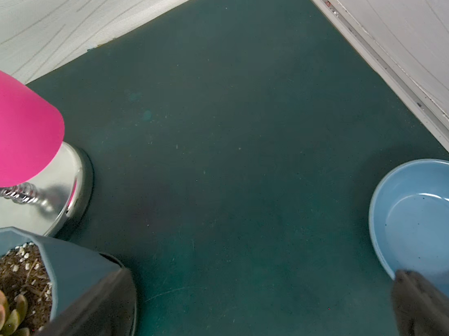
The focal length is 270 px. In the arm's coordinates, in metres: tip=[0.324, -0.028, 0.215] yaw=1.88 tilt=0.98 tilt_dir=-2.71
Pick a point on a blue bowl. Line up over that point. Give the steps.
Blue bowl: pixel (445, 226)
Spot straight below the gripper: (294, 296)
Gap right in the picture ≈ 0.151 m
Gap up in the picture ≈ 0.058 m
Picture right, in the arm's axes = (cos(yaw), sin(yaw)) = (cos(1.88), sin(1.88)) = (-0.304, 0.953)
Picture up, in the arm's axes = (-sin(yaw), cos(yaw)) = (-0.953, -0.304)
Move = gap right · picture right + gap up · picture up = 0.151 · (-0.304, 0.953) + 0.058 · (-0.953, -0.304) = (-0.101, 0.126) m
Target = tip + move = (0.324, -0.028) + (-0.101, 0.126) = (0.223, 0.098) m
Distance to move = √((-0.101)² + 0.126²) = 0.161 m
Already lined up (within 0.02 m)? 0.161 ≥ 0.02, so no
